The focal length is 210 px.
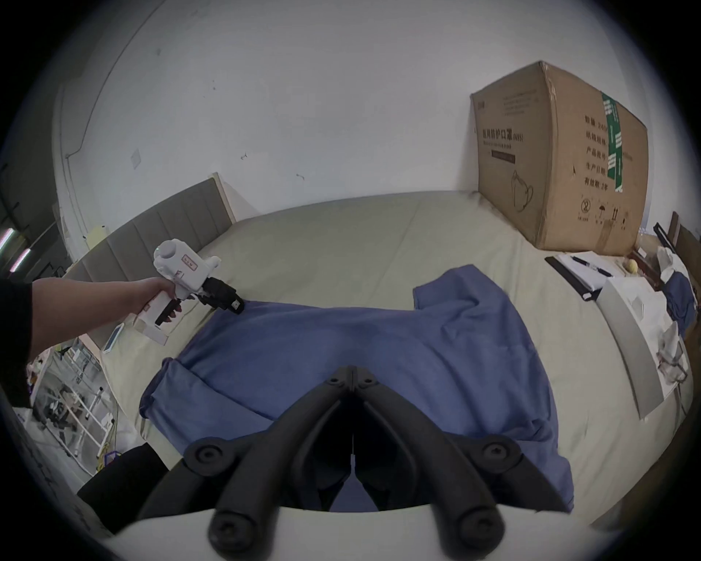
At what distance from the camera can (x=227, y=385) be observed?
0.852ft

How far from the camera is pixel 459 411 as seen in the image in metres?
0.180

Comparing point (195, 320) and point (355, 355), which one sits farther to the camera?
point (195, 320)

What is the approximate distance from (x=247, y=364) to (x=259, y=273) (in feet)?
1.040

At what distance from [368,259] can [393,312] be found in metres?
0.192

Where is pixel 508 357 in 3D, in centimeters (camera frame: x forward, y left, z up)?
(21.0, -20.9, -10.0)

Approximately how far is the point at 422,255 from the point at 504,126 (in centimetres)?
57.3

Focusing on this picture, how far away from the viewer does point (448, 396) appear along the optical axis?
0.197 m

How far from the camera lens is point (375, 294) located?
1.258 feet

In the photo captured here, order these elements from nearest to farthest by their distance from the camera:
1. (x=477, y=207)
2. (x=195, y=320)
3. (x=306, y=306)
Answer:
1. (x=306, y=306)
2. (x=195, y=320)
3. (x=477, y=207)

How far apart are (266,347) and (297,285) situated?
0.577 feet

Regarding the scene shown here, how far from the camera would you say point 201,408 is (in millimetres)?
220

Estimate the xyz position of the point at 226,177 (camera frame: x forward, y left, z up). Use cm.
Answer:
(109.9, 81.4, 67.8)

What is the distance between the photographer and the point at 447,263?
41.7cm

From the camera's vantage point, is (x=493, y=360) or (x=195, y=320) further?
(x=195, y=320)

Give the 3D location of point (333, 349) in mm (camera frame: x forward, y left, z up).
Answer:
(288, 23, -99)

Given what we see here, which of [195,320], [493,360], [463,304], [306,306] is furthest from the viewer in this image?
[195,320]

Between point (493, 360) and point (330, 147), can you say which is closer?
point (493, 360)

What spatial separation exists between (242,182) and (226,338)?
114.4 cm

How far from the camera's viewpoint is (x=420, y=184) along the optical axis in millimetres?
925

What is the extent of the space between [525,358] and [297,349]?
328 millimetres

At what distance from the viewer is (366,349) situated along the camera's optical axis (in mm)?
276

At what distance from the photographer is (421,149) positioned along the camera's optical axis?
817 millimetres
